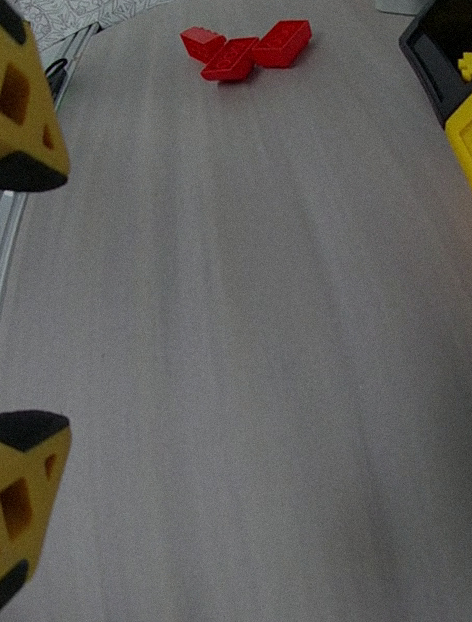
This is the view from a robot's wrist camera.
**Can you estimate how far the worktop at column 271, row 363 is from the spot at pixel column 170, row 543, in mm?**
roughly 102 millimeters

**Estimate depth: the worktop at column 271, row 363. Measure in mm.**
roughly 212 millimeters

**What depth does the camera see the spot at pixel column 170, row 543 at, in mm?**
roughly 183 millimeters

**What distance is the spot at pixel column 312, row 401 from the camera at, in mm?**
roughly 197 millimeters

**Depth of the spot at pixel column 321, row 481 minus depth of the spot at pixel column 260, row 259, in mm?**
roughly -68 millimeters

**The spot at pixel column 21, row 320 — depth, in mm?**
roughly 287 millimeters

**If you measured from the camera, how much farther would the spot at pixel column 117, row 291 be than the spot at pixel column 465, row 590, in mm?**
roughly 137 millimeters

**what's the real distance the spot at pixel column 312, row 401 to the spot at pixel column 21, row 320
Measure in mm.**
roughly 213 millimeters

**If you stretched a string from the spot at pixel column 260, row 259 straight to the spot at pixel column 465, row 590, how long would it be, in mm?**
roughly 201 millimeters

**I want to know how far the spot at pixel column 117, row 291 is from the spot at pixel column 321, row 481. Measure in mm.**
roughly 168 millimeters

